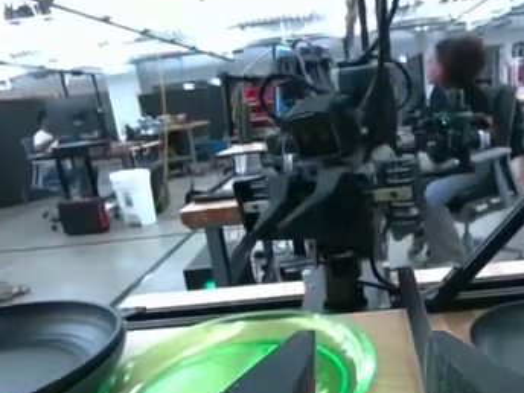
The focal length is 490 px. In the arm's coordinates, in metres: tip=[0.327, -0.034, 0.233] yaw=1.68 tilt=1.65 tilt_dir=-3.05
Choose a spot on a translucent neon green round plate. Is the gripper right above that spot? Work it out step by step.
Translucent neon green round plate: pixel (182, 372)
Where the gripper would land: below the picture
Error right in the picture ≈ -0.117 m
Error up in the picture ≈ 0.186 m
Picture right, in the arm's axes = (cos(yaw), sin(yaw)) = (cos(1.68), sin(1.68)) = (-0.109, 0.994)
Picture up, in the arm's axes = (-sin(yaw), cos(yaw)) = (-0.994, -0.109)
Move = error right × picture right + error up × picture up = -0.117 × (-0.109, 0.994) + 0.186 × (-0.994, -0.109) = (-0.172, -0.137) m
Goal = tip + move = (0.327, -0.034) + (-0.172, -0.137) = (0.155, -0.171) m
Distance to move = √((-0.172)² + (-0.137)²) = 0.220 m
Lined up (within 0.02 m)? 0.220 ≥ 0.02, so no
